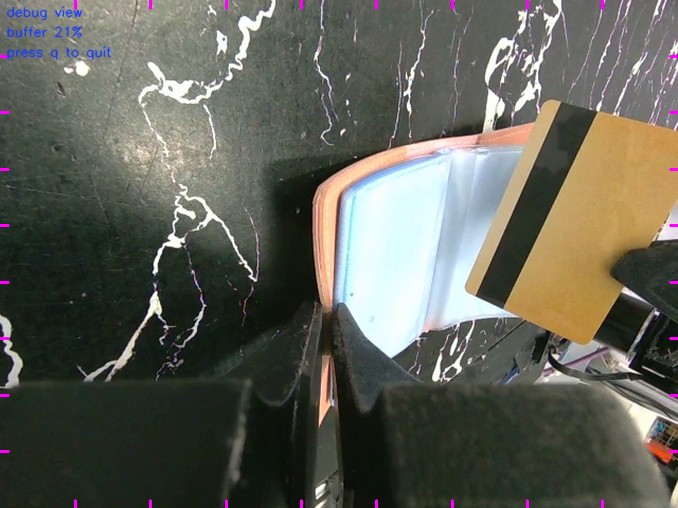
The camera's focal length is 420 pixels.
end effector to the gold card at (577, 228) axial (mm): 26
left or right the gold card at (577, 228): right
